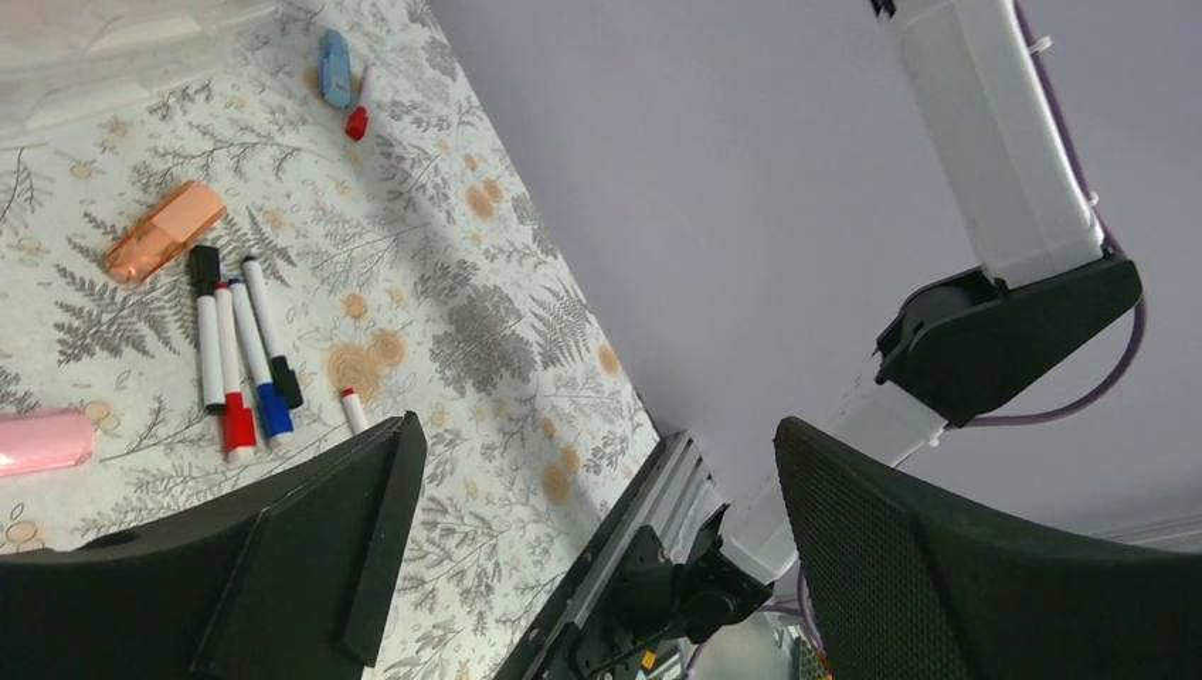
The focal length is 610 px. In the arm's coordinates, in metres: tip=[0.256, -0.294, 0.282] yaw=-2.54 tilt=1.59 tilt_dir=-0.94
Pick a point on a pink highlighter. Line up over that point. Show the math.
Pink highlighter: pixel (47, 438)
Where the gripper would land: (119, 631)
Error right in the image ≈ -0.067 m
Error up in the image ≈ 0.060 m
Image right, in the arm's axes = (cos(yaw), sin(yaw)) = (cos(-2.54), sin(-2.54)) = (-0.824, -0.566)
Image up, in the arm's axes = (-sin(yaw), cos(yaw)) = (0.566, -0.824)
Move = error right · image right + error up · image up = -0.067 · (-0.824, -0.566) + 0.060 · (0.566, -0.824) = (0.089, -0.012) m
Target = tip + move = (0.256, -0.294) + (0.089, -0.012) = (0.345, -0.306) m
Distance to move = √(0.089² + (-0.012)²) = 0.090 m
Lined up before moving (within 0.02 m)? 0.090 ≥ 0.02, so no
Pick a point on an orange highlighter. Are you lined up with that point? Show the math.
Orange highlighter: pixel (189, 211)
Where the gripper would land: (119, 631)
Error right in the image ≈ -0.078 m (measured parallel to the ground, though from here the point appears right of the landing spot)
Error up in the image ≈ 0.216 m
Image right, in the arm's axes = (cos(yaw), sin(yaw)) = (cos(-2.54), sin(-2.54)) = (-0.824, -0.566)
Image up, in the arm's axes = (-sin(yaw), cos(yaw)) = (0.566, -0.824)
Move = error right · image right + error up · image up = -0.078 · (-0.824, -0.566) + 0.216 · (0.566, -0.824) = (0.187, -0.134) m
Target = tip + move = (0.256, -0.294) + (0.187, -0.134) = (0.443, -0.428) m
Distance to move = √(0.187² + (-0.134)²) = 0.230 m
Lined up (within 0.02 m)? 0.230 ≥ 0.02, so no
